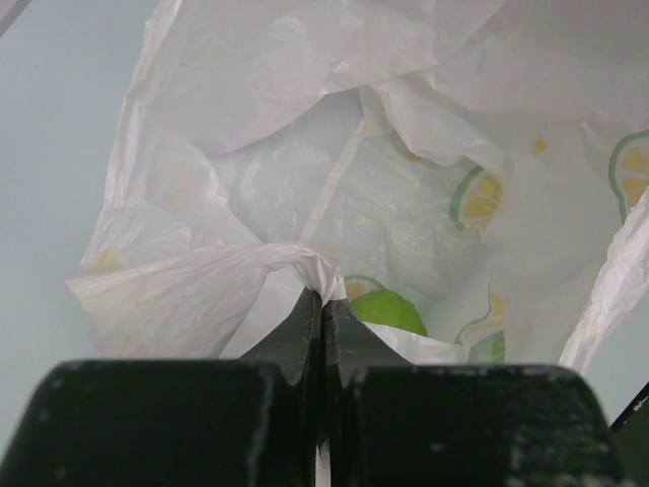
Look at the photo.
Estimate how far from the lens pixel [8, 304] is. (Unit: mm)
394

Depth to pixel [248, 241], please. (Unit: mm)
361

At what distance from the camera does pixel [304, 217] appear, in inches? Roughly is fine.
14

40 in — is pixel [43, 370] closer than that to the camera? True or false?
True

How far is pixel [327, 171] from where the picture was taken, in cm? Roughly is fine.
36

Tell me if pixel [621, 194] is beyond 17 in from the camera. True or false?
False

